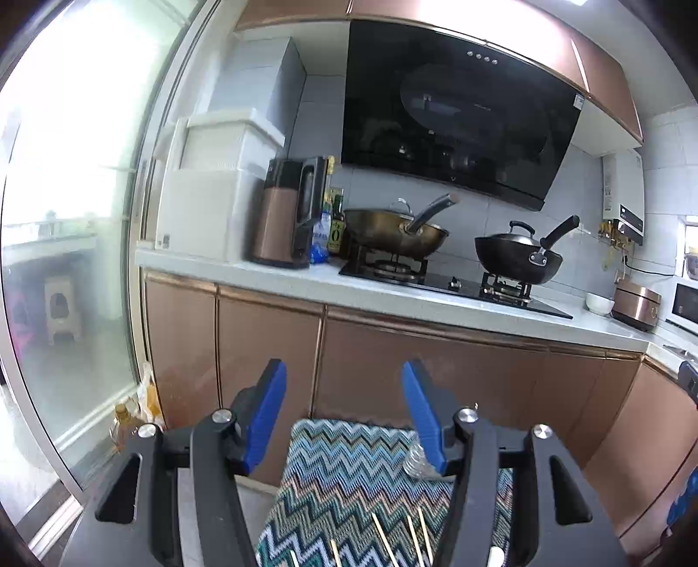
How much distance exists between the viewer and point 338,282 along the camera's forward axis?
545 millimetres

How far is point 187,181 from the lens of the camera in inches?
20.75

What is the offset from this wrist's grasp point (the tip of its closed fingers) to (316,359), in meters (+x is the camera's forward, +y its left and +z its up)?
(0.455, 0.064, -0.113)

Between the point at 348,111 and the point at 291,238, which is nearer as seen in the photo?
the point at 291,238

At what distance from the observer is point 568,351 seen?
0.520 metres

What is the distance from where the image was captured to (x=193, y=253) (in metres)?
0.562

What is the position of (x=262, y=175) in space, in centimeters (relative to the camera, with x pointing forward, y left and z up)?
(63.6, 22.0, 31.2)

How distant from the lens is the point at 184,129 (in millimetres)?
505

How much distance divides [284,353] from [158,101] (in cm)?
95.6

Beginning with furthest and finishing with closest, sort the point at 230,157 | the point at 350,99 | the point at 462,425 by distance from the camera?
1. the point at 350,99
2. the point at 230,157
3. the point at 462,425

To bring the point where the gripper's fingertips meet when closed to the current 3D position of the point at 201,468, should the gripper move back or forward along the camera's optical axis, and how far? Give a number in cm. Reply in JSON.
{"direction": "back", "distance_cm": 7.7}

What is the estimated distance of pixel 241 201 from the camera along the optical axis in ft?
1.810

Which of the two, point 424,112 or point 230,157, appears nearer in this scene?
point 230,157

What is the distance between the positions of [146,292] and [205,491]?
76.7cm

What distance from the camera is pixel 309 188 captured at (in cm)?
54.0

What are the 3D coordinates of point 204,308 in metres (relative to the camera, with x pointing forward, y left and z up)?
(0.589, 0.343, -0.035)

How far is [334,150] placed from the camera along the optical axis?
1.016 m

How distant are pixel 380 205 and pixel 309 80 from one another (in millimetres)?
704

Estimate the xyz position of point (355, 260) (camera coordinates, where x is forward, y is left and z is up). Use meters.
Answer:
(0.930, -0.035, 0.115)

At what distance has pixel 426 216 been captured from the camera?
21.82 inches

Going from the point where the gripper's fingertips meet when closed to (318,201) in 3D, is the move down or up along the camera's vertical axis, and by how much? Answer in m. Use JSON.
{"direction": "up", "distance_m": 0.231}

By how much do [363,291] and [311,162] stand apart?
301 mm

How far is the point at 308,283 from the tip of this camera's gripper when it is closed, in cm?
42.2

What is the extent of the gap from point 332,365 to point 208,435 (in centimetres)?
53.2

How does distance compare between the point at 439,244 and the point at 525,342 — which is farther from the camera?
the point at 439,244

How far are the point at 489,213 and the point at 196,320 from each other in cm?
115.5

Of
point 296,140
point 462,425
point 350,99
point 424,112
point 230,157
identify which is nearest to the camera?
point 462,425
